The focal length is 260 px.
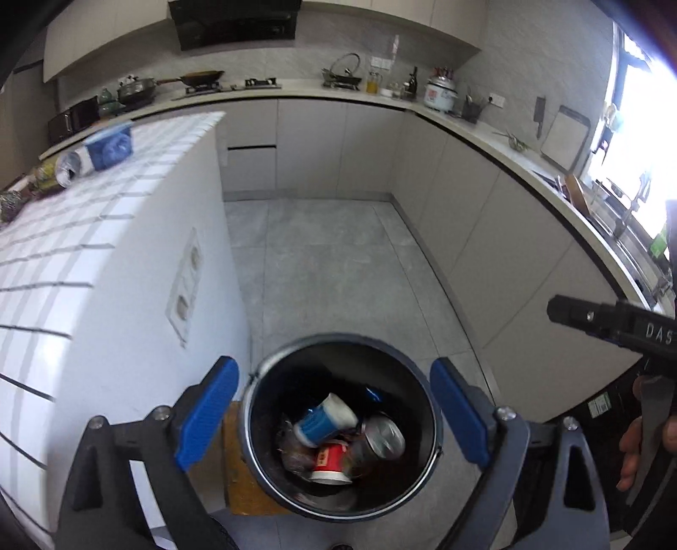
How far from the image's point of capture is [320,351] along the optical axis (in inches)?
13.46

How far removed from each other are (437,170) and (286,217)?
0.98 m

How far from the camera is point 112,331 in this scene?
13.3cm

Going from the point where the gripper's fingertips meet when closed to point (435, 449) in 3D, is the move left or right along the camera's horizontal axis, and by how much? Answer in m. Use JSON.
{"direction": "right", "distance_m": 0.121}

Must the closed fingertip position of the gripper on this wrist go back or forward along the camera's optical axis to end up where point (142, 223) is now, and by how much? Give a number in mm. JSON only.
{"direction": "forward", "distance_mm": 46}

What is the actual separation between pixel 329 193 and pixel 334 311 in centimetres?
100.8

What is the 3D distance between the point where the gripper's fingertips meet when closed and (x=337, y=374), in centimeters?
27.9

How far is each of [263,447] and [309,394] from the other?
6.08 inches

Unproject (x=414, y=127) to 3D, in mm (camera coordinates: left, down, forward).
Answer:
(-525, -1023, 1341)

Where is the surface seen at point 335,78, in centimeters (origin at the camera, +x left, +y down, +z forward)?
(-2.9, -144.4, 134.5)

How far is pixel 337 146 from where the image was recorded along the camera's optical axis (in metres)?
1.52

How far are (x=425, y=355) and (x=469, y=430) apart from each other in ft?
3.68

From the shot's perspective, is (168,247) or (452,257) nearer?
(168,247)

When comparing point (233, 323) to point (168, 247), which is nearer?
point (168, 247)

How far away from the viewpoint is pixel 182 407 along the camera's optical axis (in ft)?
0.23

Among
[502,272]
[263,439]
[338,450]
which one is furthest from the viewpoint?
[502,272]

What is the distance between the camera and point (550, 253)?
0.64 metres

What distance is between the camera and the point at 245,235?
1476 millimetres

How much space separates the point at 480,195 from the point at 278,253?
1.07 meters

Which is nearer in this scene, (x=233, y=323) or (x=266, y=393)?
(x=266, y=393)

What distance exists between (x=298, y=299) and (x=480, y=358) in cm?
92.4

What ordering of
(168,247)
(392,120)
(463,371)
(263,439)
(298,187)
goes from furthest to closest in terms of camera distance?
(298,187), (392,120), (463,371), (263,439), (168,247)

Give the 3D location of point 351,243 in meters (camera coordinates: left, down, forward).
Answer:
(-0.121, -0.276, 1.535)

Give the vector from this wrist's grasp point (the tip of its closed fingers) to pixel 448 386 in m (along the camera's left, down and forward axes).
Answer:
(-0.046, 0.003, -0.041)

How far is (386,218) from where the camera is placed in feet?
5.82

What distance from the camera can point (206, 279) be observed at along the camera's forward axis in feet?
1.50

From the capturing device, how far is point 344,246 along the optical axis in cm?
150.7
